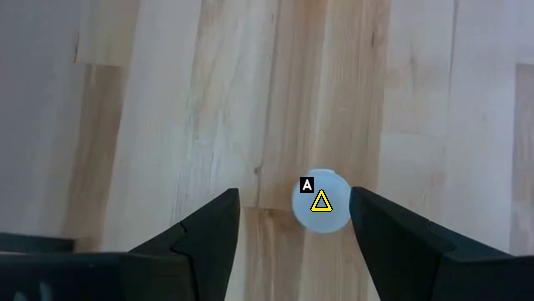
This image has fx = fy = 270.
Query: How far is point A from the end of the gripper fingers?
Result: 0.013 metres
